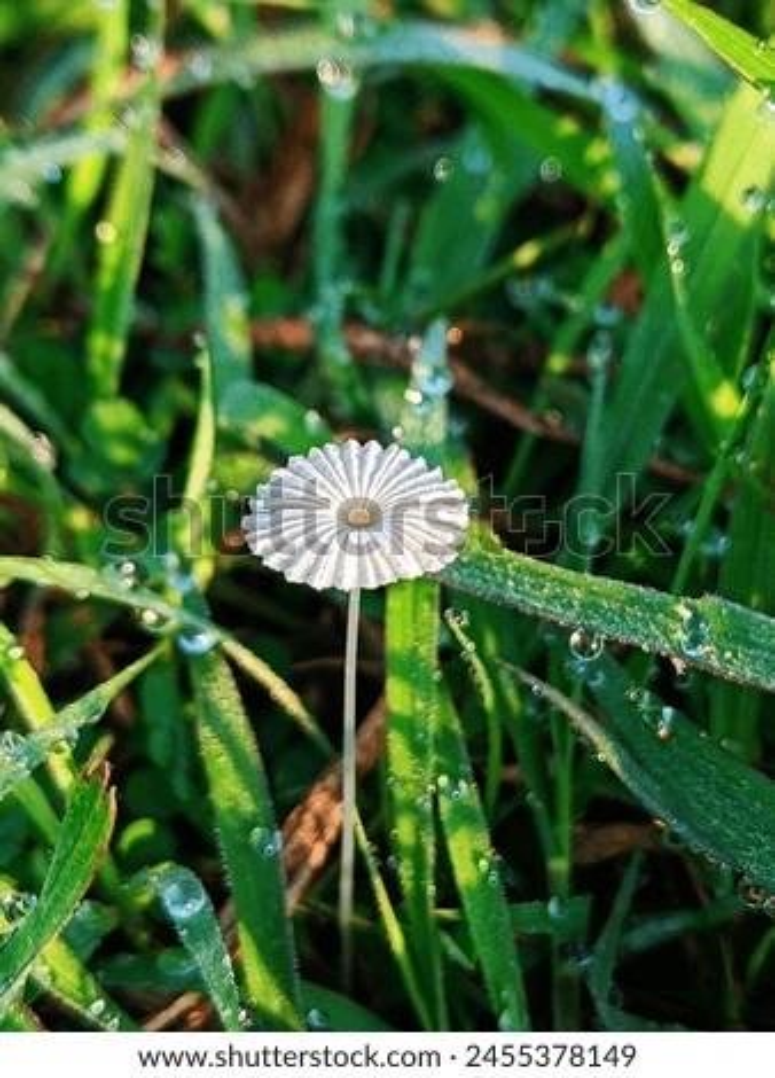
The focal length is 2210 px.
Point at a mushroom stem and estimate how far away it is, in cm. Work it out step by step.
Pixel: (349, 785)
Edge pixels: (345, 987), (354, 588)
Size in the image = √((354 − 345)² + (987 − 588)²) = 399 px
True size ≈ 3.6 cm
Depth = focal length × true size / size in the image = 2210 × 3.6 / 399 = 19.9 cm
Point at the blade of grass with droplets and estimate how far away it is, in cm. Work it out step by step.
Pixel: (420, 693)
Edge pixels: (434, 1024), (441, 322)
Size in the image = √((441 − 434)² + (1024 − 322)²) = 702 px
True size ≈ 6.5 cm
Depth = focal length × true size / size in the image = 2210 × 6.5 / 702 = 20.5 cm
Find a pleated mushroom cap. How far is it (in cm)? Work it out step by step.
Pixel: (356, 517)
Edge pixels: (244, 521), (466, 514)
Size in the image = √((466 − 244)² + (521 − 514)²) = 222 px
True size ≈ 1.9 cm
Depth = focal length × true size / size in the image = 2210 × 1.9 / 222 = 18.9 cm
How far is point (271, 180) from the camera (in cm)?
29.6
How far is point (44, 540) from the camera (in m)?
0.242
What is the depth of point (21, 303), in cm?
27.1
